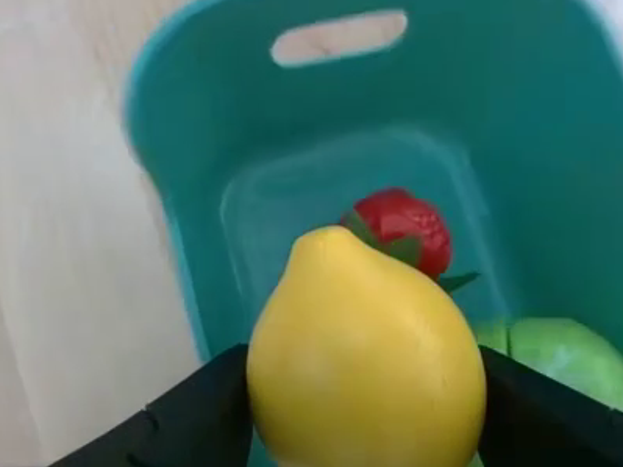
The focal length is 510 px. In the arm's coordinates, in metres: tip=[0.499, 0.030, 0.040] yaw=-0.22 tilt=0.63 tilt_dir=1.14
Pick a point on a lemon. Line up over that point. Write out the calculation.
Lemon: pixel (366, 381)
Going straight down, the gripper lands at: (366, 372)
Error right in the image ~ -0.006 m
Error up in the image ~ -0.004 m
Image right, in the arm's axes = (cos(yaw), sin(yaw)) = (cos(-0.22), sin(-0.22)) = (0.976, -0.218)
Image up, in the arm's axes = (-sin(yaw), cos(yaw)) = (0.218, 0.976)
Move = error right * image right + error up * image up = -0.006 * (0.976, -0.218) + (-0.004) * (0.218, 0.976) = (-0.007, -0.003) m
New position = tip + move = (0.499, 0.030) + (-0.007, -0.003) = (0.492, 0.027) m
Distance to move = sqrt((-0.007)**2 + (-0.003)**2) = 0.008 m
Lined up to begin with (within 0.02 m)? 0.008 < 0.02, so yes
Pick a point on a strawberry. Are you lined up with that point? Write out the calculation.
Strawberry: pixel (402, 233)
Going straight down, the gripper lands at: (366, 372)
Error right in the image ~ 0.013 m
Error up in the image ~ 0.036 m
Image right, in the arm's axes = (cos(yaw), sin(yaw)) = (cos(-0.22), sin(-0.22)) = (0.976, -0.218)
Image up, in the arm's axes = (-sin(yaw), cos(yaw)) = (0.218, 0.976)
Move = error right * image right + error up * image up = 0.013 * (0.976, -0.218) + 0.036 * (0.218, 0.976) = (0.021, 0.032) m
New position = tip + move = (0.499, 0.030) + (0.021, 0.032) = (0.520, 0.062) m
Distance to move = sqrt(0.021**2 + 0.032**2) = 0.038 m
Lined up (within 0.02 m)? 0.038 >= 0.02, so no
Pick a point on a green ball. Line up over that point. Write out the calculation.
Green ball: pixel (562, 366)
Going straight down, the gripper lands at: (366, 372)
Error right in the image ~ 0.046 m
Error up in the image ~ 0.001 m
Image right, in the arm's axes = (cos(yaw), sin(yaw)) = (cos(-0.22), sin(-0.22)) = (0.976, -0.218)
Image up, in the arm's axes = (-sin(yaw), cos(yaw)) = (0.218, 0.976)
Move = error right * image right + error up * image up = 0.046 * (0.976, -0.218) + 0.001 * (0.218, 0.976) = (0.045, -0.009) m
New position = tip + move = (0.499, 0.030) + (0.045, -0.009) = (0.544, 0.021) m
Distance to move = sqrt(0.045**2 + (-0.009)**2) = 0.046 m
Lined up to begin with (within 0.02 m)? 0.046 >= 0.02, so no
